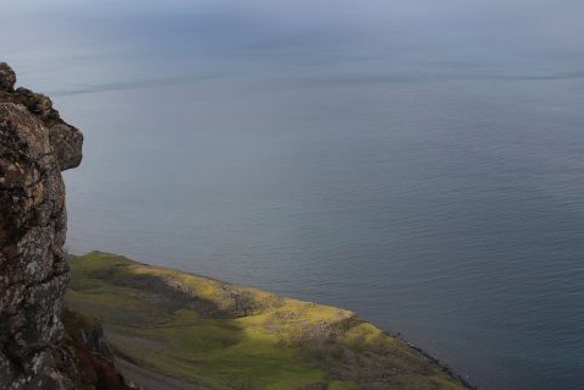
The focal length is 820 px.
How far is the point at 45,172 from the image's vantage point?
108 feet

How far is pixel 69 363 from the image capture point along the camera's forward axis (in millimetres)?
45982

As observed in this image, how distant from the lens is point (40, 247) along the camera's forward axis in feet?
108

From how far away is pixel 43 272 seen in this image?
3336 cm

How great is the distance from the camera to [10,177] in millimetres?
31277

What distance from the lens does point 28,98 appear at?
41210 millimetres

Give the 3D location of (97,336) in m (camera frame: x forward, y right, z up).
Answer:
(69.48, -16.75, -12.20)

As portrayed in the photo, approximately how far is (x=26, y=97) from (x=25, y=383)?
49.5ft

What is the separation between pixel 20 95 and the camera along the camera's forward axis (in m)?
41.5

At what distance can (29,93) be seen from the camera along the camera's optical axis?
41917mm

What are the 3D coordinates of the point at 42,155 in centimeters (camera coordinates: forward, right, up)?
(3279, -1001, 154)

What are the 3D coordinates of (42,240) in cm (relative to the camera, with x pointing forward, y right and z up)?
(3285, -1009, -184)

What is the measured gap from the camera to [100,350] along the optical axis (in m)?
69.6
